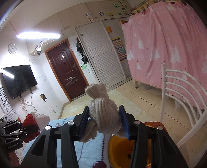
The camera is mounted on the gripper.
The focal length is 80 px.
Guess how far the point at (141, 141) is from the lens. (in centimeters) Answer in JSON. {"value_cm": 4.9}
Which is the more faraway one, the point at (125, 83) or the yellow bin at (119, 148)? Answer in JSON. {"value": "point at (125, 83)"}
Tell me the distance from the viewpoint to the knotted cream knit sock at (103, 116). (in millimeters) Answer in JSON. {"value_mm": 91}
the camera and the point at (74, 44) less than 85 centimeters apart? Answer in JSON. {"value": false}
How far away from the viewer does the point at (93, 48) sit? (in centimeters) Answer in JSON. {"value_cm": 181.8}
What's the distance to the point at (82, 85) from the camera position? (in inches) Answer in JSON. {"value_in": 104.2}
